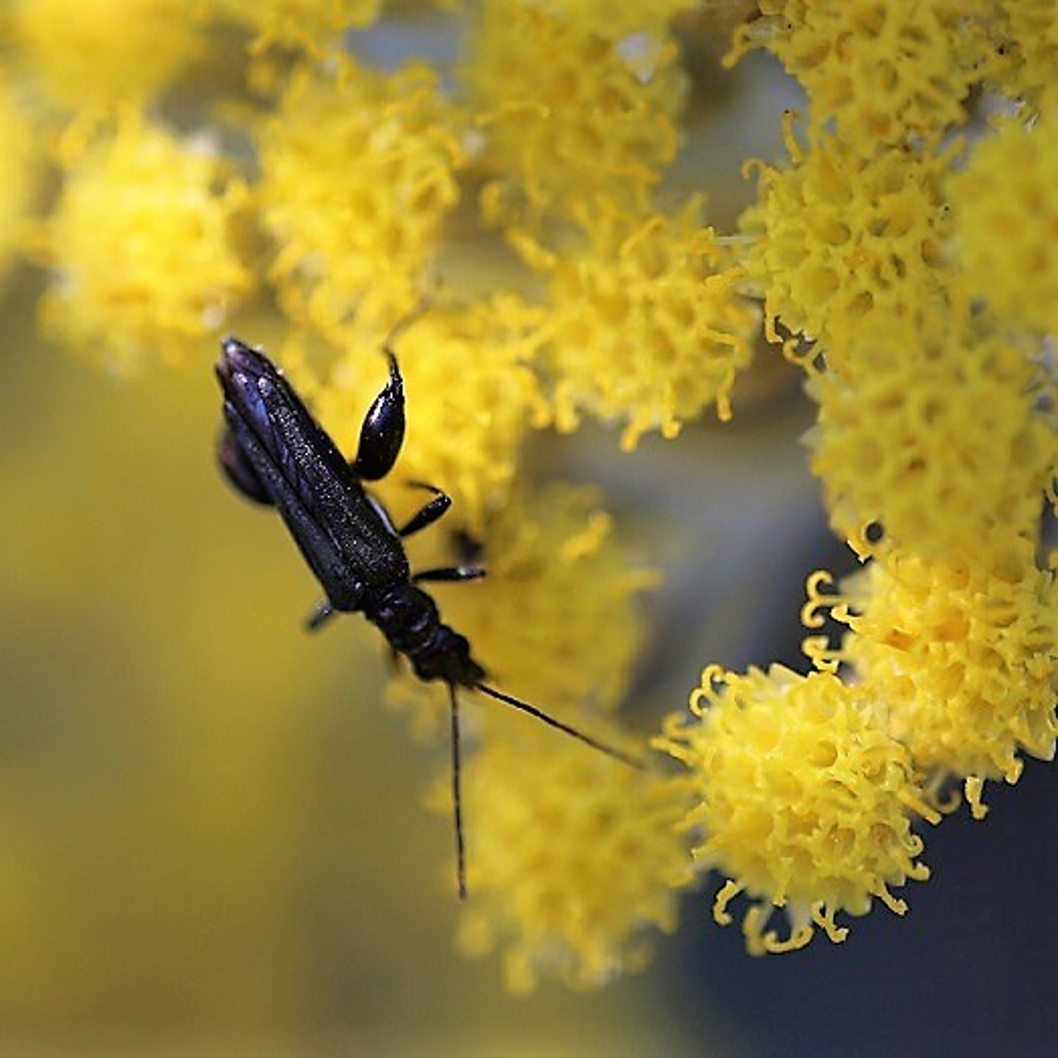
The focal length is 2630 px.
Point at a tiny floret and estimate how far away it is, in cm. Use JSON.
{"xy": [798, 800], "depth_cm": 4.5}
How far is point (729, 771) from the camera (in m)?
0.046
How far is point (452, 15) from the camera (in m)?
0.049
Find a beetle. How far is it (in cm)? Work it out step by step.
Pixel: (355, 529)
Endpoints: (229, 338), (464, 897)
Apparent span = sqrt((464 - 229)^2 + (897 - 338)^2) = 606 px
True span ≈ 1.2 cm
Depth = focal length * true span / apparent span = 2630 * 1.2 / 606 = 5.2 cm
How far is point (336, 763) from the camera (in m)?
0.067
